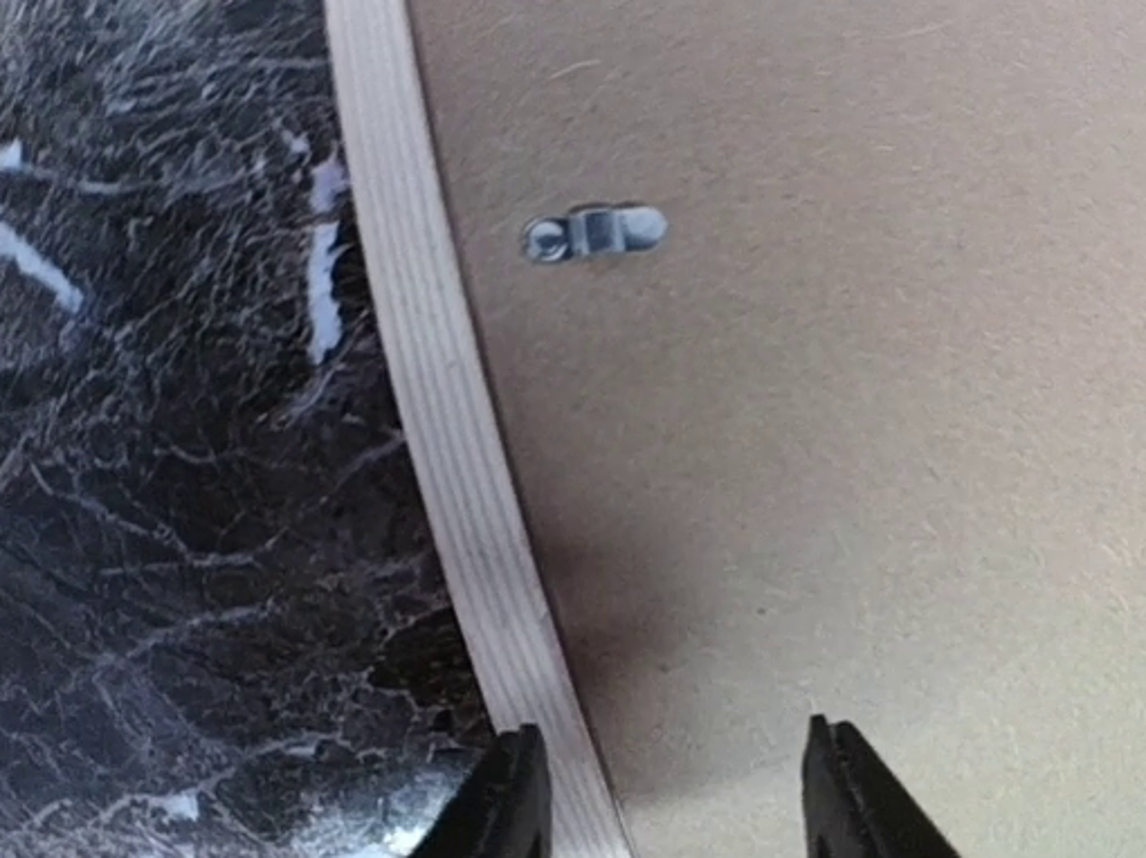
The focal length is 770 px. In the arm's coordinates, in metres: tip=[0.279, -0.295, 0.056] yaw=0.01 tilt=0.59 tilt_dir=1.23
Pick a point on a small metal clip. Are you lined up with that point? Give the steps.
Small metal clip: pixel (596, 227)
Spot straight below the gripper: (630, 686)
Error right in the image: about -0.004 m
Error up in the image: about 0.082 m
Image right, in the arm's axes = (cos(yaw), sin(yaw)) = (cos(0.01), sin(0.01)) = (1.000, 0.010)
Image up, in the arm's axes = (-sin(yaw), cos(yaw)) = (-0.010, 1.000)
Move = error right * image right + error up * image up = -0.004 * (1.000, 0.010) + 0.082 * (-0.010, 1.000) = (-0.005, 0.082) m
New position = tip + move = (0.279, -0.295) + (-0.005, 0.082) = (0.274, -0.213) m
Distance to move = sqrt((-0.005)^2 + 0.082^2) = 0.082 m
Lined up (within 0.02 m)? 0.082 >= 0.02, so no
